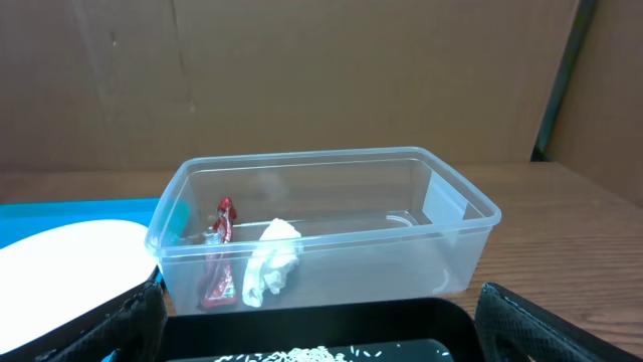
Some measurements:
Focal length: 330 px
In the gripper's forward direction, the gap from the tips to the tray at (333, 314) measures 0.129 metres.
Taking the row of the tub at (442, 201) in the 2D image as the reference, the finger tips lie below it.
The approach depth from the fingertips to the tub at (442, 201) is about 0.280 metres.
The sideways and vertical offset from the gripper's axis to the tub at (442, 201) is 0.150 metres right and 0.118 metres down.
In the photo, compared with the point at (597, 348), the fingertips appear higher.
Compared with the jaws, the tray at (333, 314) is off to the right.
